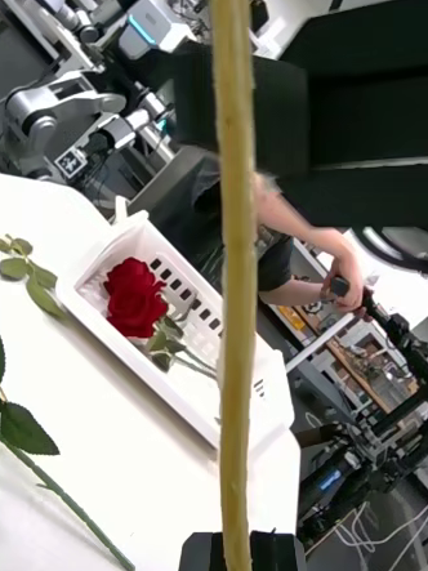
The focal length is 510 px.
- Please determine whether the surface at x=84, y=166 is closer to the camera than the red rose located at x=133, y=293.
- No
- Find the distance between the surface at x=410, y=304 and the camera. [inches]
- 117.4 inches
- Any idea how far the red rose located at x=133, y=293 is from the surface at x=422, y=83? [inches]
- 24.9 inches
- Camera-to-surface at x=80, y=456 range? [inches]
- 19.7 inches
